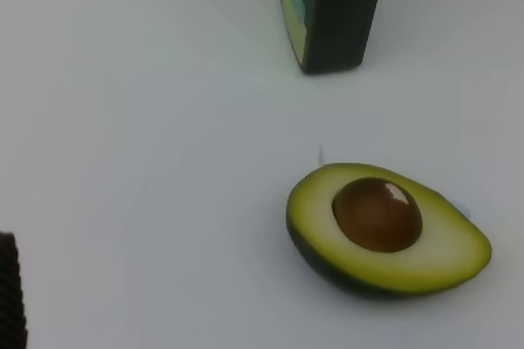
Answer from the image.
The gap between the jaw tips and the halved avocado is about 243 mm.
